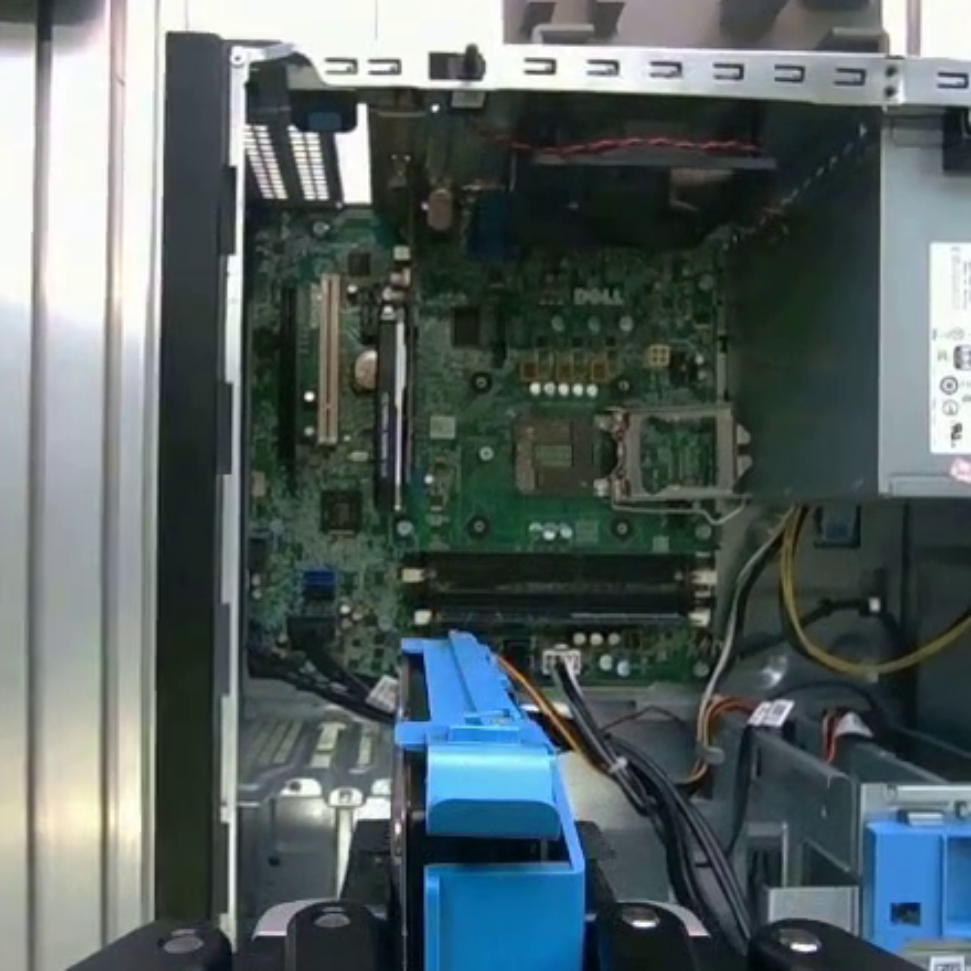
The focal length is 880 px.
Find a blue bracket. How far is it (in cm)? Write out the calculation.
Location: (504, 894)
Endpoints: (435, 846), (574, 832)
Span in pixels = √((574 - 435)² + (846 - 832)²) = 140 px
Actual span ≈ 2.0 cm
Depth = focal length × actual span / span in pixels = 880 × 2.0 / 140 = 12.6 cm
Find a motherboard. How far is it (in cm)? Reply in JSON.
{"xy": [495, 442], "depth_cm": 45.9}
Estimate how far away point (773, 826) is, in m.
0.387
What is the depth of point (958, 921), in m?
0.308
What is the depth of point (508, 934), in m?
0.117
